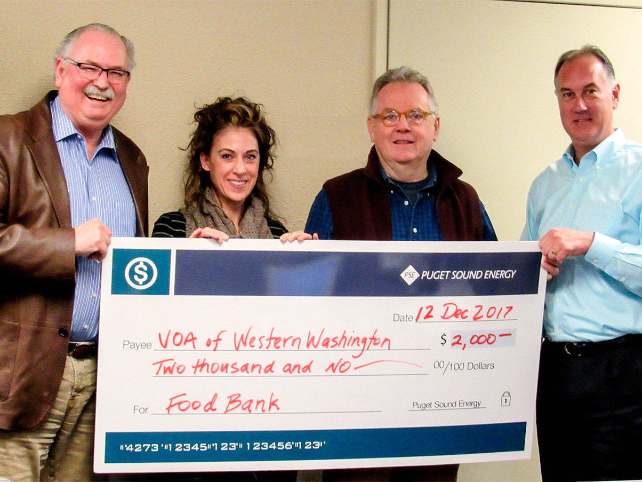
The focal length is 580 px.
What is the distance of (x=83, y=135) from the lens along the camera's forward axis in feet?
6.08

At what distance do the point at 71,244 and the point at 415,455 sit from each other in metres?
1.21

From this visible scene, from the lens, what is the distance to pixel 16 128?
1.72m

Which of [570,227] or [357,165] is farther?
[357,165]

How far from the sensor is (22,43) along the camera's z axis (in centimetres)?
238

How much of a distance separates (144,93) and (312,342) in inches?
54.0

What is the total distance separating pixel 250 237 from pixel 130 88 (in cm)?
92

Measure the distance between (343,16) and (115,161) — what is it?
1.25 metres

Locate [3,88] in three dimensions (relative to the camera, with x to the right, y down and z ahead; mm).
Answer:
(-1283, -615, 2374)

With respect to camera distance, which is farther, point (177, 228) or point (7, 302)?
point (177, 228)

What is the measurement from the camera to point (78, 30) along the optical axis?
1843mm

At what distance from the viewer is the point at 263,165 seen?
2253 millimetres

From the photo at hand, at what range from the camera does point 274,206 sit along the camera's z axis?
2610mm

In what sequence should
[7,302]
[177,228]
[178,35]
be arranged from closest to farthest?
1. [7,302]
2. [177,228]
3. [178,35]

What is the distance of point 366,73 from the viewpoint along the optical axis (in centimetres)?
261

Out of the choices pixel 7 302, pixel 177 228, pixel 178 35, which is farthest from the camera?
pixel 178 35

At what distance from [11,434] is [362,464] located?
1055mm

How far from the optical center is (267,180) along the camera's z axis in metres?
2.57

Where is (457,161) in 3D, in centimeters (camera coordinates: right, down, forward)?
(63, -37, 270)

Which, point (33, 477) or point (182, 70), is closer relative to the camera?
point (33, 477)

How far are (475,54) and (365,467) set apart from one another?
6.11 feet

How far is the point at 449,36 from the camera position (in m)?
2.64

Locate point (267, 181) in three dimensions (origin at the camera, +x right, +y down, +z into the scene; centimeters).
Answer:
(-23, -26, 257)
